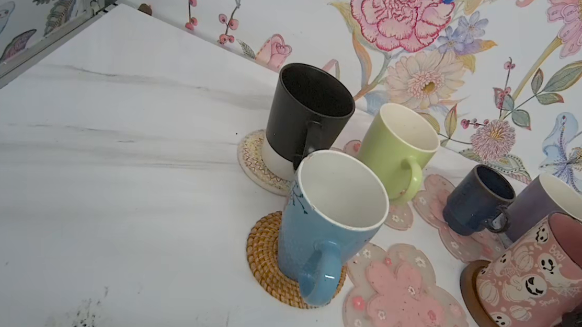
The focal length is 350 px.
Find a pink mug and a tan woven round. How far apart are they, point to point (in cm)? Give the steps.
Pink mug: pixel (543, 279), depth ~ 35.3 cm
Tan woven round: pixel (263, 252), depth ~ 34.6 cm
Offset across the image ~ 28.0 cm
Depth offset = 35.3 - 34.6 = 0.7 cm
Straight-line distance = sqrt(offset across the image**2 + depth offset**2) = sqrt(28.0**2 + 0.7**2) = 28.0 cm
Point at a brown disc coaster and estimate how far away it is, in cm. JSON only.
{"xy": [474, 306], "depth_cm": 41.5}
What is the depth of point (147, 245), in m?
0.307
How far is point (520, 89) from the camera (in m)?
0.643
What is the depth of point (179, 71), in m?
0.480
